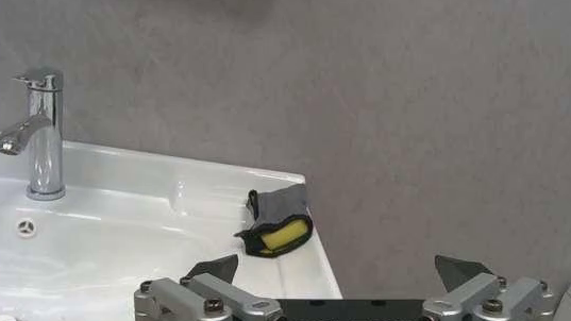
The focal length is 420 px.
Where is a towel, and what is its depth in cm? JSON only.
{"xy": [276, 222], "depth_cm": 60.2}
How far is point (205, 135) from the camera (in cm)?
71.8
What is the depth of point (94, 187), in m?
0.678
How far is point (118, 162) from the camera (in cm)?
67.8
